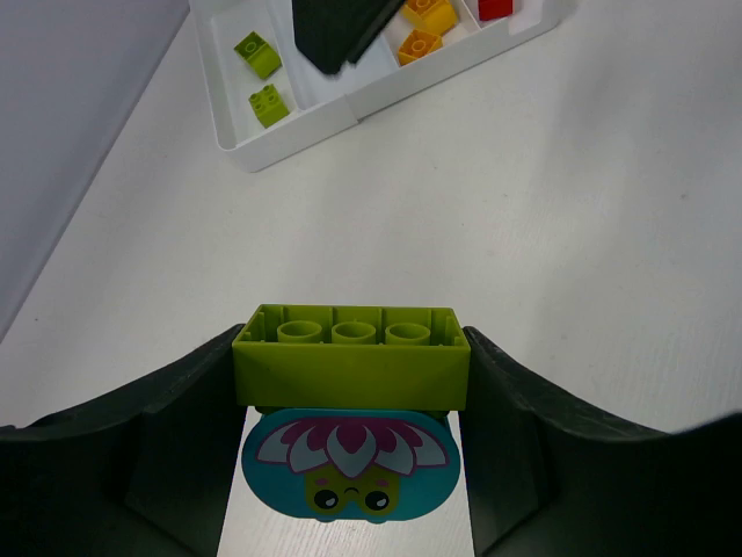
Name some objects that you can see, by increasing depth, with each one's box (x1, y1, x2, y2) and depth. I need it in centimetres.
1. white plastic tray: [190, 0, 561, 172], 41.7 cm
2. orange toy brick: [398, 29, 442, 66], 42.8 cm

